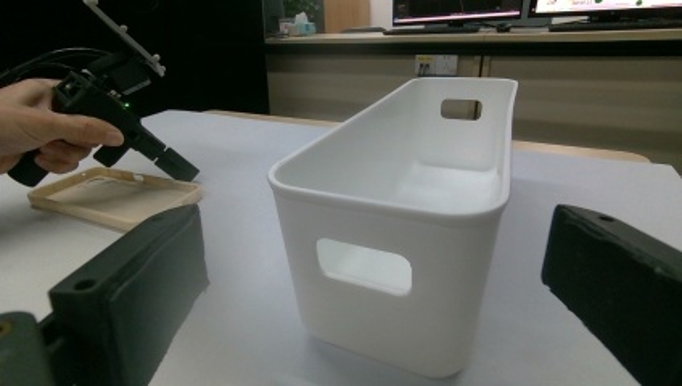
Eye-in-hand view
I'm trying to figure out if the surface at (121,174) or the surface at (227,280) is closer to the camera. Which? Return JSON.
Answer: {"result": "surface at (227,280)"}
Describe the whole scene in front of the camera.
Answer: A long, empty white plastic container with cut-out handles stands on a pale tabletop between two dark gripper jaws. To the left, a hand holds a black gripper-like device over a shallow tan frame. Behind the table is a desk with monitors on it.
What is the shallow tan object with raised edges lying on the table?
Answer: It looks like a phone case, with a thin rim and rounded corners.
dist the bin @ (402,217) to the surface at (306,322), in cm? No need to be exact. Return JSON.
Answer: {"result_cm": 9}
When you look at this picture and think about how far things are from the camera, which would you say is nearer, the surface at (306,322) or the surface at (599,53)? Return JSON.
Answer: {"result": "surface at (306,322)"}
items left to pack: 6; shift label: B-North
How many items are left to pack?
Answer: 6 items
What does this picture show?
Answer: It shows a work table with a white plastic bin on it and a person using a black hand-held tool at the left.
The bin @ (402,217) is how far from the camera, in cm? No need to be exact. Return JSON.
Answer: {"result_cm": 12}
